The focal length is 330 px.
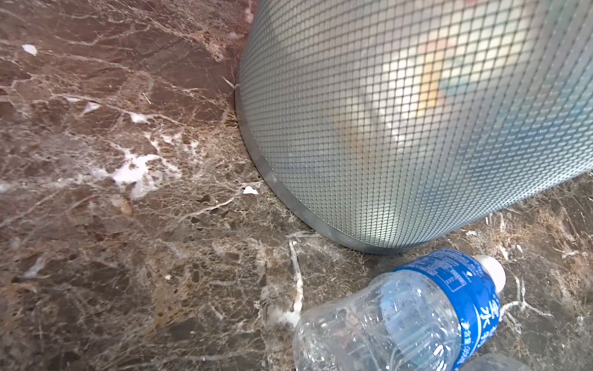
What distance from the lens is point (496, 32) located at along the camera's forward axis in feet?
0.349

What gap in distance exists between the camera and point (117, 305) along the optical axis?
0.557 feet

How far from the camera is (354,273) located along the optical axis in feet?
0.746

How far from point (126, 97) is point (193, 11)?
97mm

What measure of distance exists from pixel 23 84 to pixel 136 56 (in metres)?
0.062

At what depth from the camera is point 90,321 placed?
16.3 centimetres

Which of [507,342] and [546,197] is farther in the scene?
[546,197]

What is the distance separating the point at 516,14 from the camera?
100 millimetres

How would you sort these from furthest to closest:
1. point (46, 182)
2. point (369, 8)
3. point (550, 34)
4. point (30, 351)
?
1. point (46, 182)
2. point (30, 351)
3. point (369, 8)
4. point (550, 34)

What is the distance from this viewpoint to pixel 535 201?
38.1 cm

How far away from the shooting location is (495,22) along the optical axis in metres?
0.105

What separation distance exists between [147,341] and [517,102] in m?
0.190

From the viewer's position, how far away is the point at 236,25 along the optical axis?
29.5 centimetres

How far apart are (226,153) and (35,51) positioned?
0.112 meters

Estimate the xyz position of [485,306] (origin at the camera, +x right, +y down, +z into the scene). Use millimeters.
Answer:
(111, 66, 176)

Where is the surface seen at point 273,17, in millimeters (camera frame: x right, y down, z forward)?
(-10, -79, 180)

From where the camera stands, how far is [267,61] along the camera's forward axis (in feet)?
0.634

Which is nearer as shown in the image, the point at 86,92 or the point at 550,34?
the point at 550,34

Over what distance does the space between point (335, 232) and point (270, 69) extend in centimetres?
10.2

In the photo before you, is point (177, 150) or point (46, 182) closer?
point (46, 182)

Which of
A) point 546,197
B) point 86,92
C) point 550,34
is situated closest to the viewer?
point 550,34

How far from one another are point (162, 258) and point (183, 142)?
7.2 cm

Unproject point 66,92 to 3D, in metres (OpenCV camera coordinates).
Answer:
(-0.126, -0.047, 0.212)
